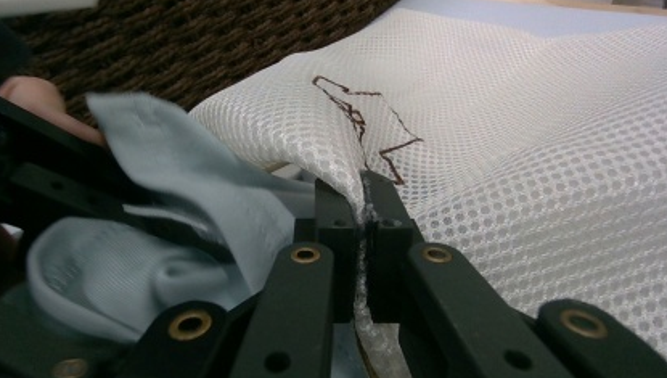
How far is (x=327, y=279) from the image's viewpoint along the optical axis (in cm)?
6.5

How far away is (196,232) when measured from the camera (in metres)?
0.11

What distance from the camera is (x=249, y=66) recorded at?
270mm

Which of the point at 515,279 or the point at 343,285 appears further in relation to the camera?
the point at 515,279

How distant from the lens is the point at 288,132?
4.10 inches

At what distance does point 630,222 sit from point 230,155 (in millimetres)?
139

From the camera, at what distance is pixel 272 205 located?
4.20 inches

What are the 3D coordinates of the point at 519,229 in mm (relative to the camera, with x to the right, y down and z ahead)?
(64, 14, 121)

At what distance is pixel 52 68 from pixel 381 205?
0.20m

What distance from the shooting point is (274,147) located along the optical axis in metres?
0.10

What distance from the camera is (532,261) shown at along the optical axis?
0.12 meters

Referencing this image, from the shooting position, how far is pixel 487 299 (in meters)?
0.06

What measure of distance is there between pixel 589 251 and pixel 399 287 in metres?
0.09

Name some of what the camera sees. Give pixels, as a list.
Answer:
- mesh [511, 142]

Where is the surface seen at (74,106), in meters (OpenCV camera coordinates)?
(-0.149, -0.047, 0.198)

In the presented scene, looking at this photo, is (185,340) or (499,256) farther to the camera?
(499,256)

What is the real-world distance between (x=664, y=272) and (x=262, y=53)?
0.27 meters
